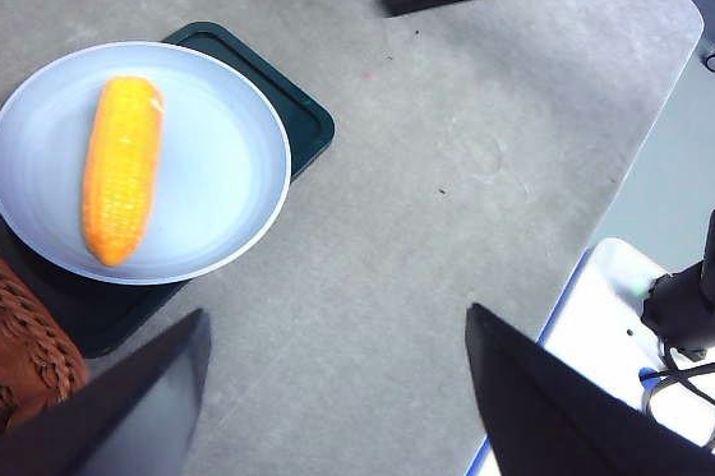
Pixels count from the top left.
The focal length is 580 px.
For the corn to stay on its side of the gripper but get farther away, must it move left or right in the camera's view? left
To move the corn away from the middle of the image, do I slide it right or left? left
